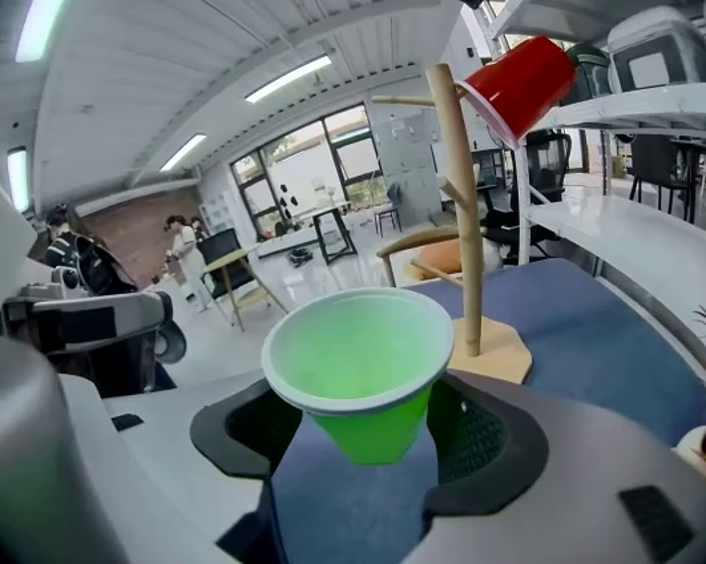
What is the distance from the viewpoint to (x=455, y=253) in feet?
3.870

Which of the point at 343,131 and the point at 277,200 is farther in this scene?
the point at 277,200

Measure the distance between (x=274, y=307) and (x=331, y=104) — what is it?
152.97 inches

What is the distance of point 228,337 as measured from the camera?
6.408 feet

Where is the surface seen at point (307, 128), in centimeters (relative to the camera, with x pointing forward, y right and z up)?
(348.8, -97.8, 317.0)

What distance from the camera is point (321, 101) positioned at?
2.953m

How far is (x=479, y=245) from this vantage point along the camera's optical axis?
0.172 m

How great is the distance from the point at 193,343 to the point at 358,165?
4.099 metres

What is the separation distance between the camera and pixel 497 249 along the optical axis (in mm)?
1143

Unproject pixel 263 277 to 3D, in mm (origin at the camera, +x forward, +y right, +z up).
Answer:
(3402, -1573, 72)

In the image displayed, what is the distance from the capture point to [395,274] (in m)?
1.460

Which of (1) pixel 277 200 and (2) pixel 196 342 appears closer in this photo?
(2) pixel 196 342

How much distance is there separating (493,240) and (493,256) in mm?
111

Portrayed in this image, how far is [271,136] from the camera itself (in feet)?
11.769

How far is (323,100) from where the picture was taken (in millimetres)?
2931

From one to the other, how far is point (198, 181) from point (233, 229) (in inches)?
139.30

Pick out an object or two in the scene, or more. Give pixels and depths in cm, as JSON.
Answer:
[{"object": "green cup", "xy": [359, 379], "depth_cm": 10.1}]

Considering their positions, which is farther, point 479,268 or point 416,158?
point 416,158
